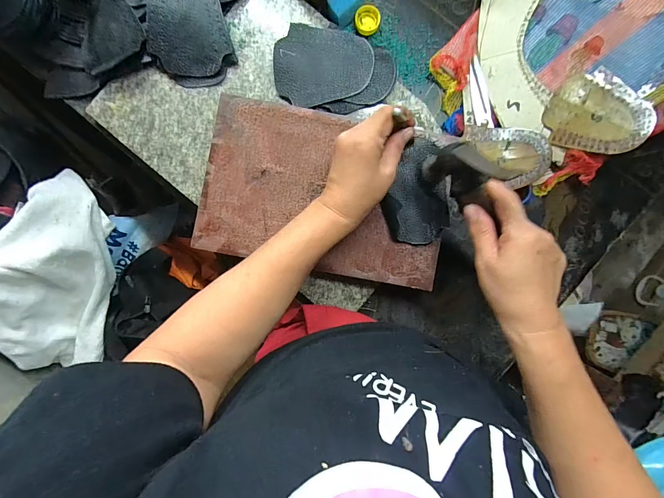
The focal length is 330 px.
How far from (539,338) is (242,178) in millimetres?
330

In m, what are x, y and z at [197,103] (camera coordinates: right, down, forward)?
(-0.162, -0.176, 0.397)

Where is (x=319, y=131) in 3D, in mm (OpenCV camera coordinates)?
(-15, -136, 377)

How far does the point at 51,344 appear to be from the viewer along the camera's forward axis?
607mm

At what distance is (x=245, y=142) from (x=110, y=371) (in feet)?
0.847

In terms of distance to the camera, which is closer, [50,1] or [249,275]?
[249,275]

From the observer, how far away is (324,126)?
0.377 metres

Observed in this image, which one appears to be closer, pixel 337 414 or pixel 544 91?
pixel 337 414

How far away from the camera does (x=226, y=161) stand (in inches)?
14.89

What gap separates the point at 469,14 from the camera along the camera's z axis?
0.411 m

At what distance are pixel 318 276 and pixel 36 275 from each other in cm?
46.9

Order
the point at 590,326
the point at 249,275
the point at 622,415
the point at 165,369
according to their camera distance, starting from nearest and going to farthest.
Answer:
the point at 165,369, the point at 249,275, the point at 622,415, the point at 590,326

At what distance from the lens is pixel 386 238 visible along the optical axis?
1.243ft

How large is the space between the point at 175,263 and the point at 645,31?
733 mm

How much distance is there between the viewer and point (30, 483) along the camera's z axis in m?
0.148

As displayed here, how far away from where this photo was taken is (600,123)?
1.214ft

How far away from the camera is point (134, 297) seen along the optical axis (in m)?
0.548

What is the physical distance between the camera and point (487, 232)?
0.299 m

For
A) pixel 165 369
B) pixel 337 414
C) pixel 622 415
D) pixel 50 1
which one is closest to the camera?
pixel 337 414

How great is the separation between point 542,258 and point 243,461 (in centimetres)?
26.5

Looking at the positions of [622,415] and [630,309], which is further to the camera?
[630,309]

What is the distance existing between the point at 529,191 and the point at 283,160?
0.300 metres

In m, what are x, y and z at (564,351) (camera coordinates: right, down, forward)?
(0.190, 0.083, 0.271)
